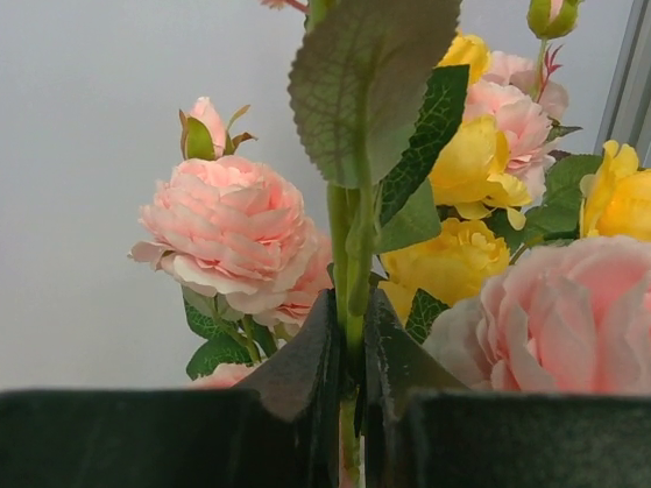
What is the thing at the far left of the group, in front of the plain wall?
A pink flower with a bud above it
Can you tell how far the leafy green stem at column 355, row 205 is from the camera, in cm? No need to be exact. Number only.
10
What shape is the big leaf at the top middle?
Oval with a jagged edge
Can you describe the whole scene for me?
Dark gripper jaws at the bottom are closed around a green stem with leaves. Behind it are ruffled pink and yellow flowers with green leaves and a few buds. The background is a plain, pale grey surface.
